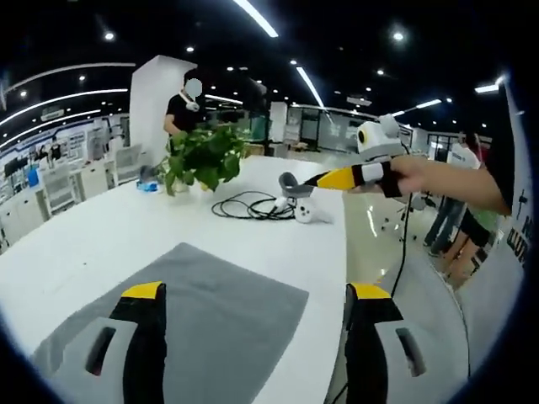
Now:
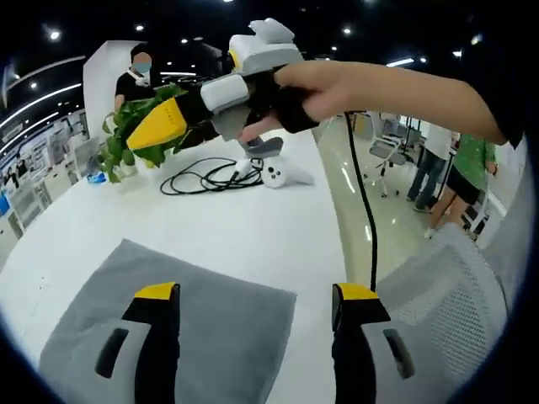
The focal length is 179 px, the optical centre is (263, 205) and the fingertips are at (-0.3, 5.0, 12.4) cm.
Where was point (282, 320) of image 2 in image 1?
[295, 311]
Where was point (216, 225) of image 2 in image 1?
[259, 244]
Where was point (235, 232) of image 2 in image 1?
[272, 250]
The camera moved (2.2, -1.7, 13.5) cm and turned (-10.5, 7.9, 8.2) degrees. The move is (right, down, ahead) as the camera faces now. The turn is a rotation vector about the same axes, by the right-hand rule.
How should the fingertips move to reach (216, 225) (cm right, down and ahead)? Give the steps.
In image 1: (259, 244)
Lens distortion: small
Corrected for the turn = (259, 244) rotated by (10.5, -7.9, -8.2) degrees = (238, 213)
Parallax in x = 238 - 216 = 22 px
Pixels from centre = 238 - 263 = -25 px
Depth = (focal length · move right - pixels from centre · move ahead) / parallax = (179 · 2.2 - (-25) · 13.5) / 22 = (393.8 - (-337.5)) / 22 = 731.3 / 22 = 33.2 cm
Right of the camera ≈ -8.9 cm
Down from the camera ≈ 4.0 cm
From the fingertips = (right, down, depth) - fingertips = (-8.9, 4.0, 33.2) - (-0.3, 5.0, 12.4) = (-8.6, -1.0, 20.8) cm
Between the fingers? no
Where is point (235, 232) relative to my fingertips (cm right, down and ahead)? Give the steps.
In image 1: (272, 250)
Lens distortion: too large to triangulate
Estimated depth ≈ 32.0 cm
Right of the camera ≈ -5.0 cm
Down from the camera ≈ 5.0 cm
From the fingertips = (right, down, depth) - fingertips = (-5.0, 5.0, 32.0) - (-0.3, 5.0, 12.4) = (-4.7, 0.0, 19.6) cm
Between the fingers? no
